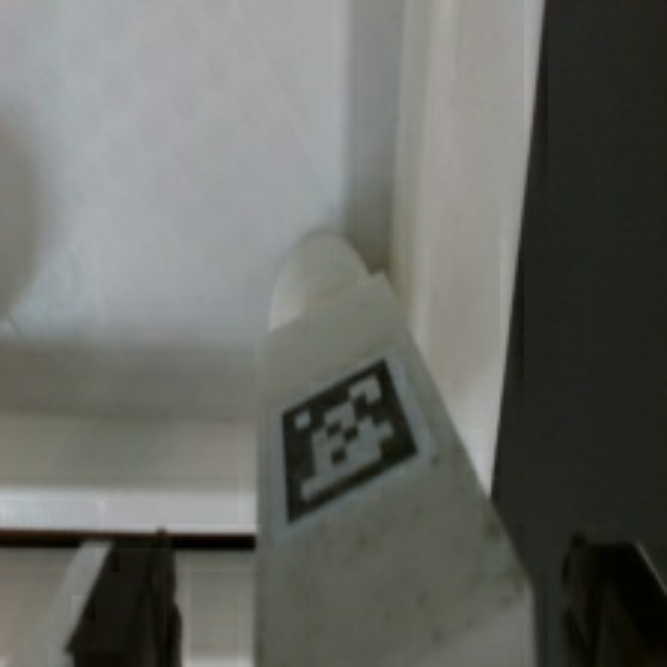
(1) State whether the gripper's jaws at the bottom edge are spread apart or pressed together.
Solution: Spread apart
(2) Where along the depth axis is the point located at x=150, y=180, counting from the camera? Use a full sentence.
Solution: The distance from the camera to the point located at x=150, y=180 is 12.7 cm.
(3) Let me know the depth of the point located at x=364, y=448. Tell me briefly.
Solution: The depth of the point located at x=364, y=448 is 7.3 cm.
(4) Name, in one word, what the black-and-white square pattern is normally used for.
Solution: Tracking
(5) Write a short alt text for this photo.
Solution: Pale tool with a square marker over a white tray
